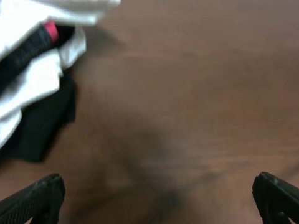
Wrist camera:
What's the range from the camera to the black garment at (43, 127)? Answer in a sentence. The estimated depth of the black garment at (43, 127) from the camera is 19.8 centimetres.
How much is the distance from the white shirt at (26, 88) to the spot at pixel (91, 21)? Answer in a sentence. The 3D distance between the white shirt at (26, 88) and the spot at pixel (91, 21) comes to 9.1 centimetres.
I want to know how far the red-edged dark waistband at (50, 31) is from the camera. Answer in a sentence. In camera coordinates, the red-edged dark waistband at (50, 31) has a depth of 16.9 centimetres.
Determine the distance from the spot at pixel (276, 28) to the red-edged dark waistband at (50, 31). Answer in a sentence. From the spot at pixel (276, 28) to the red-edged dark waistband at (50, 31) it is 39.2 centimetres.
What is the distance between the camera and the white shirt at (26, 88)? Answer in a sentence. The camera's distance to the white shirt at (26, 88) comes out to 17.2 centimetres.
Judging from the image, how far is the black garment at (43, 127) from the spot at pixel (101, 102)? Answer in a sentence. The actual distance between the black garment at (43, 127) and the spot at pixel (101, 102) is close to 7.4 centimetres.
